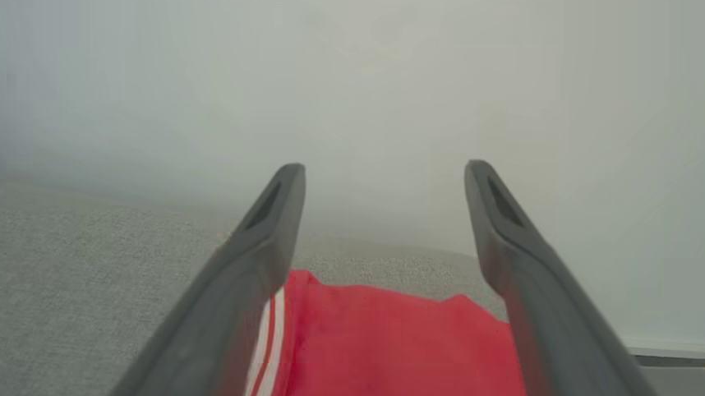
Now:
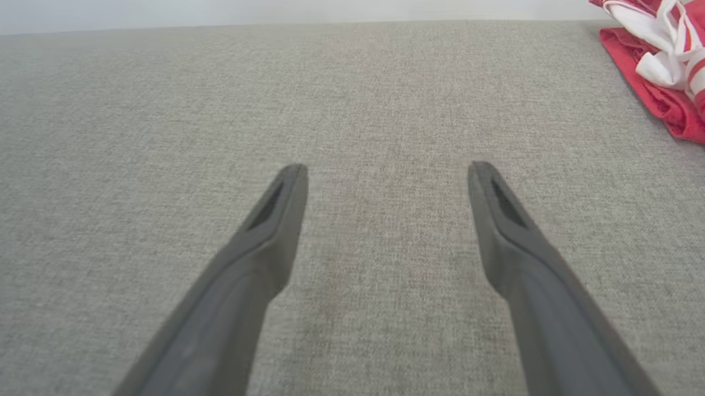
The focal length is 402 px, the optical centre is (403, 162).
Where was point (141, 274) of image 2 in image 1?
out of view
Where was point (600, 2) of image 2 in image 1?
hidden
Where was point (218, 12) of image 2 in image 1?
out of view
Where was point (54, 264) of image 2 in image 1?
out of view
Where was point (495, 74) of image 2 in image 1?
out of view
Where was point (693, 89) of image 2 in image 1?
out of view
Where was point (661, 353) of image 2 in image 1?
out of view
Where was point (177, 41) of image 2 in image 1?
out of view
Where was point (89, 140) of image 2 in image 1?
out of view
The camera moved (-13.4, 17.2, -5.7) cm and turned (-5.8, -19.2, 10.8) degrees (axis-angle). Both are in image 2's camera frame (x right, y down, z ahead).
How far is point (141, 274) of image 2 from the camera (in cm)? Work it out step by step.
Same point in image 1: out of view, so can't triangulate
Depth by eye ≈ 14.2 cm
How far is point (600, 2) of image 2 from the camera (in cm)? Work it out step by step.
Same point in image 1: hidden, so can't triangulate
Depth by eye ≈ 30.0 cm
